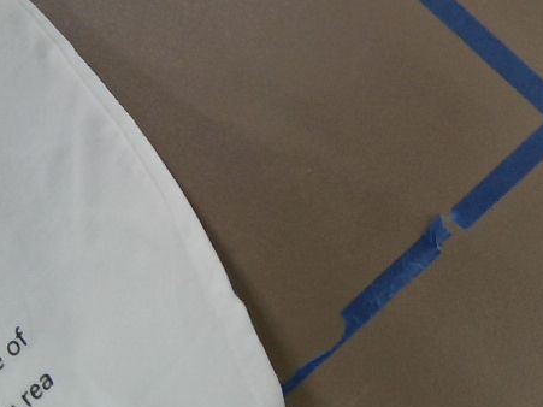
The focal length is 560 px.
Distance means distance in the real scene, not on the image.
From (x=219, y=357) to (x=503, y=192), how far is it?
0.128m

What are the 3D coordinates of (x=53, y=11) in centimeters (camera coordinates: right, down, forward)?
(-10.1, -8.9, 25.0)

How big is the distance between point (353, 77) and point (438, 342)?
0.112m

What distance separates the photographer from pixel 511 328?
0.223 m

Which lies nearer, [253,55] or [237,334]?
[237,334]

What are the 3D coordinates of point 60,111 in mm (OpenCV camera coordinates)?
(-93, -41, 240)

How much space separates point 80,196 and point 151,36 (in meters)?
0.078

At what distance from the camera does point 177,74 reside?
0.795 feet

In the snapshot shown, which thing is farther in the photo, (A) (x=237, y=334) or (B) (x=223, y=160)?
(B) (x=223, y=160)

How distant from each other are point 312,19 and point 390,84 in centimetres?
4.3

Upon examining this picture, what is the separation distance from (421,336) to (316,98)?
4.15 inches

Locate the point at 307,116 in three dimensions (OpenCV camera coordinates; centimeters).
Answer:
(1.5, -3.7, 23.6)

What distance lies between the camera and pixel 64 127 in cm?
23.9

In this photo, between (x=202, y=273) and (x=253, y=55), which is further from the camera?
(x=253, y=55)

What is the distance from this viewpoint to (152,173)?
231mm

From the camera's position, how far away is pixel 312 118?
0.772 ft

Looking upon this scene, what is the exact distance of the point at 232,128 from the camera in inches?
9.38

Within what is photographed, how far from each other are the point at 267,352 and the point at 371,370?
0.042 metres

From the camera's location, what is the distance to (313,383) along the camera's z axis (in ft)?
0.745

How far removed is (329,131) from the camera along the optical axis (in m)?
0.234

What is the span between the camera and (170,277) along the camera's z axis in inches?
8.88
